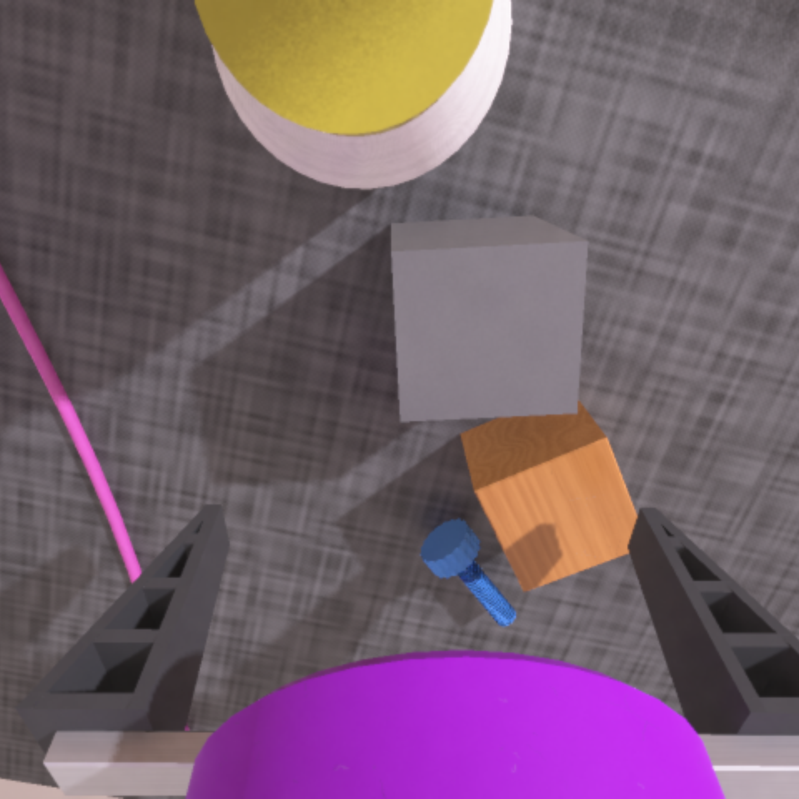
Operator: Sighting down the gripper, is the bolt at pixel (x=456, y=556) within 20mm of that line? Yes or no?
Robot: no
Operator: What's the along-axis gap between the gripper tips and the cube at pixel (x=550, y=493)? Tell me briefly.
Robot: Still 15mm.
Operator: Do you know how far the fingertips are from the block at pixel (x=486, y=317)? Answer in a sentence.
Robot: I'd put it at 55mm.
